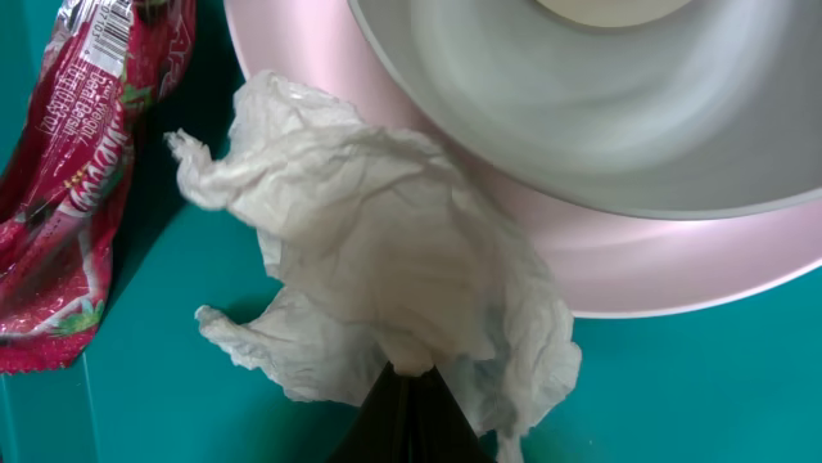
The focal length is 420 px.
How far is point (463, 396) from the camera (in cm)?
10.1
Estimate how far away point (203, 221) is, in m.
0.13
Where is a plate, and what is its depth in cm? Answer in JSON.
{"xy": [637, 268], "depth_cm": 10.4}
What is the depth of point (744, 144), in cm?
9.2
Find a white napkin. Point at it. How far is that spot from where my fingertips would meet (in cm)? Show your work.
Where the fingertips would meet: at (407, 380), depth ≈ 9.5 cm
White napkin: at (409, 269), depth ≈ 10.3 cm
Forward = object depth - fingertip depth = 10.3 - 9.5 = 0.8 cm
Right of the fingertips ≈ 0.0 cm
Down from the fingertips ≈ -2.5 cm
Total distance = √(forward² + right² + down²) = √(0.8² + 0.0² + (-2.5)²) = 2.6 cm
